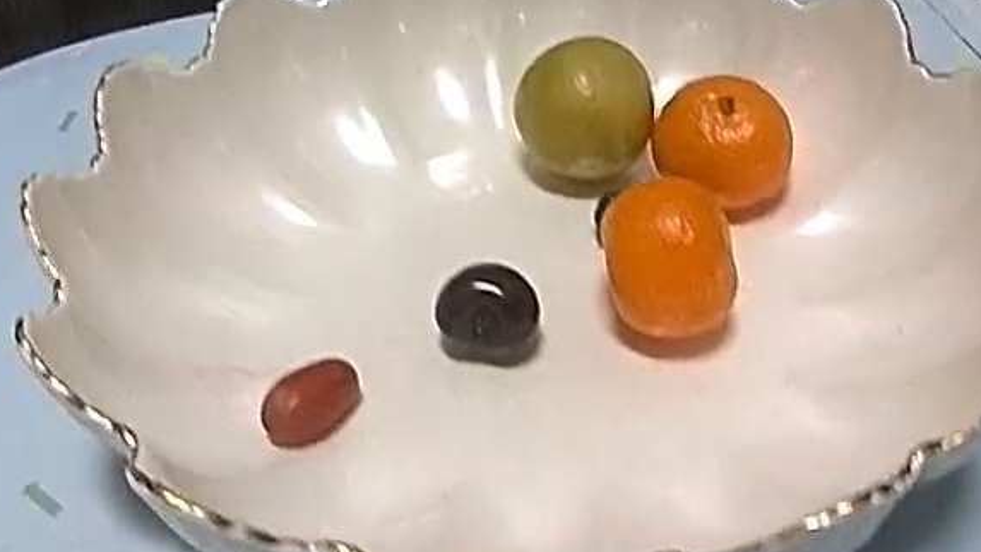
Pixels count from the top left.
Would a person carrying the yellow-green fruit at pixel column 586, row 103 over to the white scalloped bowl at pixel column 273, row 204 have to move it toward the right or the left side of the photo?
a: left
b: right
a
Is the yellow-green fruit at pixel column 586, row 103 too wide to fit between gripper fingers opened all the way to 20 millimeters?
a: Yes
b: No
a
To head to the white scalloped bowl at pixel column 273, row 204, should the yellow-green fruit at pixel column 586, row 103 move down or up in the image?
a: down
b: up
a
